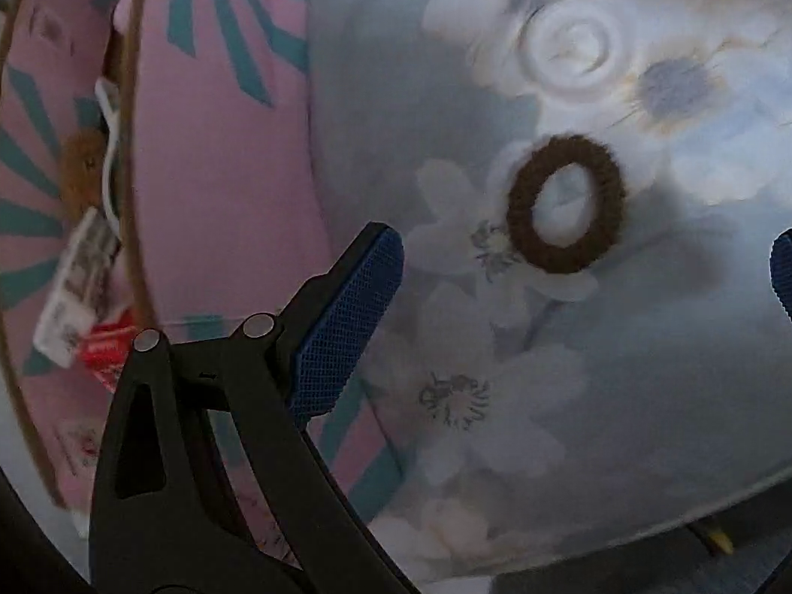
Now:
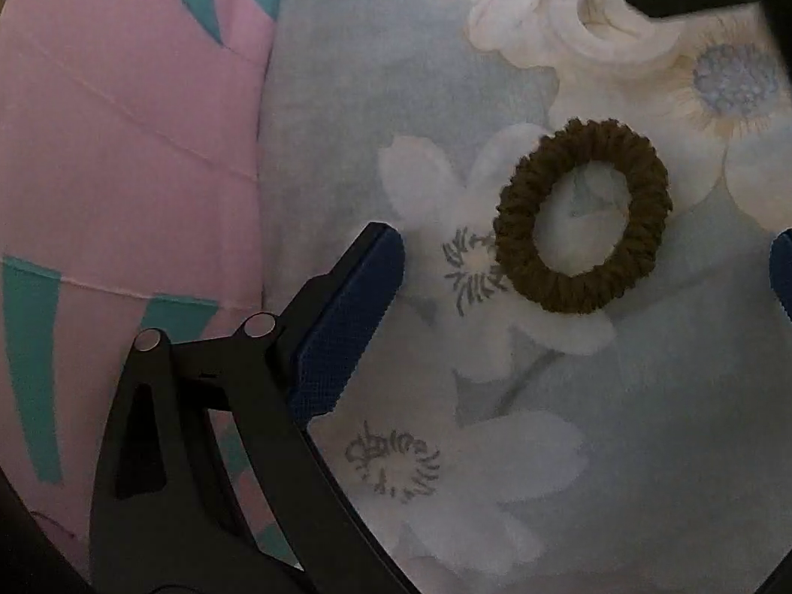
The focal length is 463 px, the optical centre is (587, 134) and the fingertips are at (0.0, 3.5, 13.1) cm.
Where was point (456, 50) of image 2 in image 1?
[459, 87]
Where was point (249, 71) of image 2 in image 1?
[296, 120]
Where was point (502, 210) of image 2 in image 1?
[510, 207]
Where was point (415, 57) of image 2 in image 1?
[429, 96]
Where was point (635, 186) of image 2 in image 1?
[601, 181]
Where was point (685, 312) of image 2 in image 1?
[649, 265]
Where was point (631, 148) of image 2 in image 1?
[596, 155]
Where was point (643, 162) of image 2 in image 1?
[605, 165]
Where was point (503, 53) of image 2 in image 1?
[497, 87]
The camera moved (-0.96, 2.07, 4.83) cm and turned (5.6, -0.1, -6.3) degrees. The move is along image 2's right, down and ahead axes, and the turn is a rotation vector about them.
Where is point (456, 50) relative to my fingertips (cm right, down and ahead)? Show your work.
In image 1: (459, 87)
Lens distortion: small
Corrected for the turn = (459, 87) rotated by (-5.6, 0.1, 6.3) degrees = (464, 119)
Disparity in y = 119 - 50 = 69 px
Pixels from centre = 119 - 134 = -15 px
Depth = (focal length * move down - pixels from centre * move ahead) / disparity = (463 * 2.07 - (-15) * 4.83) / 69 = (958.41 - (-72.45)) / 69 = 1030.86 / 69 = 14.9 cm
Right of the camera ≈ -4.4 cm
Down from the camera ≈ -2.8 cm
Offset = (right, down, depth) - fingertips = (-4.4, -2.8, 14.9) - (0.0, 3.5, 13.1) = (-4.4, -6.3, 1.8) cm
Would the fingertips close on that exact spot? no
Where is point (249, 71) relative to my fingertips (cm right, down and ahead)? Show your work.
In image 1: (296, 120)
Lens distortion: too large to triangulate
Depth ≈ 13.6 cm
Right of the camera ≈ -12.4 cm
Down from the camera ≈ -2.3 cm
Offset = (right, down, depth) - fingertips = (-12.4, -2.3, 13.6) - (0.0, 3.5, 13.1) = (-12.4, -5.8, 0.5) cm
Would the fingertips close on that exact spot? no
